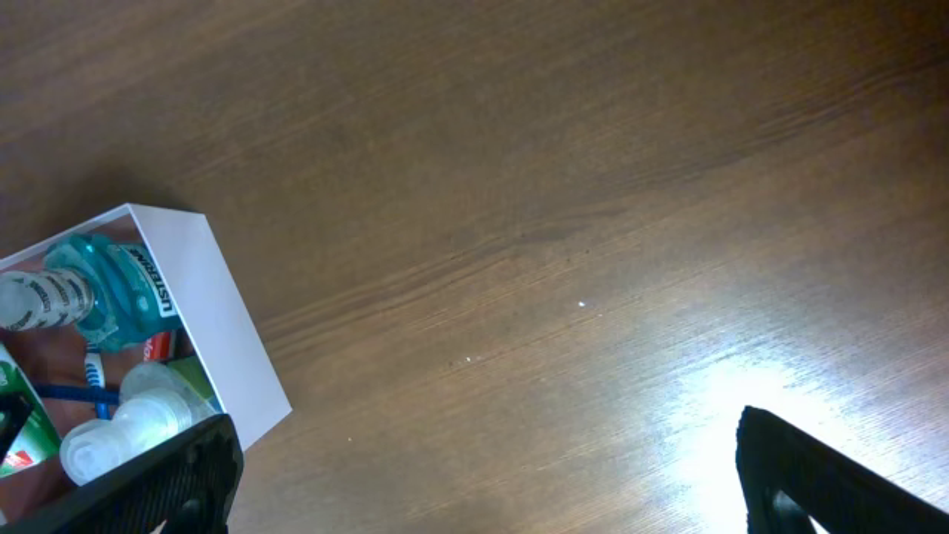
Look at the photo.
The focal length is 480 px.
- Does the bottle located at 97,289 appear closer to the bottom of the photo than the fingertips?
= No
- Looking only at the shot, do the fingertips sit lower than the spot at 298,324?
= Yes
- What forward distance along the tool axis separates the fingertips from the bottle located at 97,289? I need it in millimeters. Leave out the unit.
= 180
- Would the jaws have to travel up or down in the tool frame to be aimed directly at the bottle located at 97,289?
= down
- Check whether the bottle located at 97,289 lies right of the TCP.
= No
